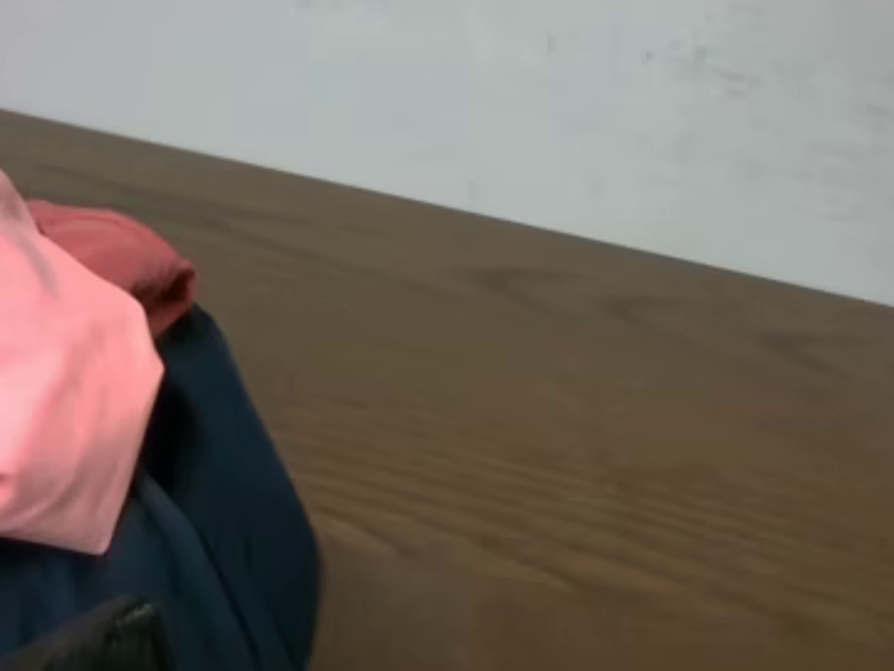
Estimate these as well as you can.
Aligning the TCP with the navy blue garment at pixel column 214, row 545 requires a shift to the left.
Moving straight along its axis, the tool tip reaches the level of the navy blue garment after 12.9 centimeters.
